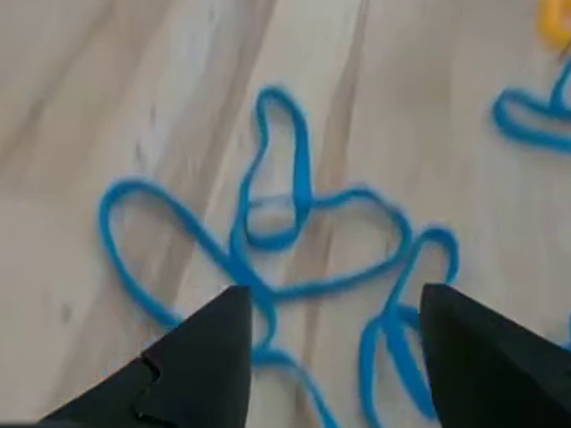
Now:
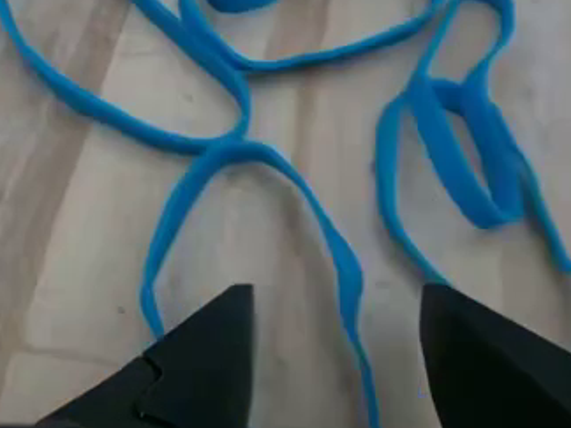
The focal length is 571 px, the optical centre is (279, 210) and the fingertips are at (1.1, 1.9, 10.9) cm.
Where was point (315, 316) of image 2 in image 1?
out of view
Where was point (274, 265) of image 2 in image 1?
out of view
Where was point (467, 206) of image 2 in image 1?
[420, 402]
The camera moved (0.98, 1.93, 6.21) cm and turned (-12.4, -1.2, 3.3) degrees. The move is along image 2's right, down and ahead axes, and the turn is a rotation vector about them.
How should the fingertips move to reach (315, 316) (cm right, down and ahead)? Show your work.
In image 1: out of view, so can't triangulate
Estimated depth ≈ 11.5 cm
Right of the camera = (x − centre x) × depth / focal length = (315 − 279) × 11.5 / 571 = 0.7 cm
Down from the camera = (y − centre y) × depth / focal length = (316 − 210) × 11.5 / 571 = 2.1 cm
Offset = (right, down, depth) − fingertips = (0.7, 2.1, 11.5) − (1.1, 1.9, 10.9) = (-0.4, 0.2, 0.6) cm
Between the fingers? yes
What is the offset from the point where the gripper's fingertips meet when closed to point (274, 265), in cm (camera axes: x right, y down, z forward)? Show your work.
In image 1: out of view, so can't triangulate
Estimated depth ≈ 11.8 cm
Right of the camera = (x − centre x) × depth / focal length = (274 − 279) × 11.8 / 571 = -0.1 cm
Down from the camera = (y − centre y) × depth / focal length = (265 − 210) × 11.8 / 571 = 1.1 cm
Offset = (right, down, depth) − fingertips = (-0.1, 1.1, 11.8) − (1.1, 1.9, 10.9) = (-1.2, -0.8, 0.9) cm
Between the fingers? maybe
